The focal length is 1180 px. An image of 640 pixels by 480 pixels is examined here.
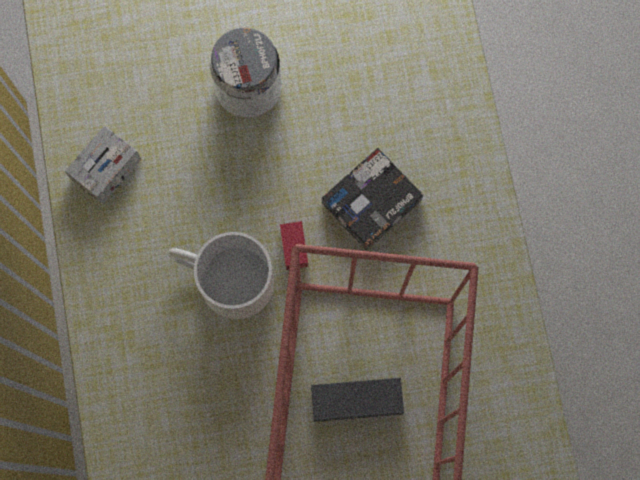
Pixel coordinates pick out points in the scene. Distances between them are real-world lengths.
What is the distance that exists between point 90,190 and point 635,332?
3.433ft

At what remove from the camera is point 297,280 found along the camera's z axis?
4.265 feet

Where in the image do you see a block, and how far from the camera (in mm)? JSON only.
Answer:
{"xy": [357, 399], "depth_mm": 1295}

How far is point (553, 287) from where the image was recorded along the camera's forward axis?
2.007 metres

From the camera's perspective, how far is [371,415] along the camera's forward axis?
4.239ft

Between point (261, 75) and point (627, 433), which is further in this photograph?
point (627, 433)

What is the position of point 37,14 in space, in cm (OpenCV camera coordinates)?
(-34.0, -27.1, 142.3)

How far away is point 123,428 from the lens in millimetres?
1317

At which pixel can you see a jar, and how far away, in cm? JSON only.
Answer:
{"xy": [246, 72], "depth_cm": 130.6}

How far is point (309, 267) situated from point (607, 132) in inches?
35.55

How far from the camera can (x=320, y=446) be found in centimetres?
131.4

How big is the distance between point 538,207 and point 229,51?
881 mm

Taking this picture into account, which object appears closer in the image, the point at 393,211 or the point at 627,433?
the point at 393,211

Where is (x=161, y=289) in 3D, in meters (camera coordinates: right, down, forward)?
(-0.181, 0.057, 1.351)

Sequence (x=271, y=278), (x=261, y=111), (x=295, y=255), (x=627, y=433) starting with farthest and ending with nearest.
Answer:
(x=627, y=433), (x=261, y=111), (x=271, y=278), (x=295, y=255)

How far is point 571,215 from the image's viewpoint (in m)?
2.034

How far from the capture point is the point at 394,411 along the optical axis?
129.3 centimetres

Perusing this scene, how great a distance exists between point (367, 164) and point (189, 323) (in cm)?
27.2

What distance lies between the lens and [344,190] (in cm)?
134.8
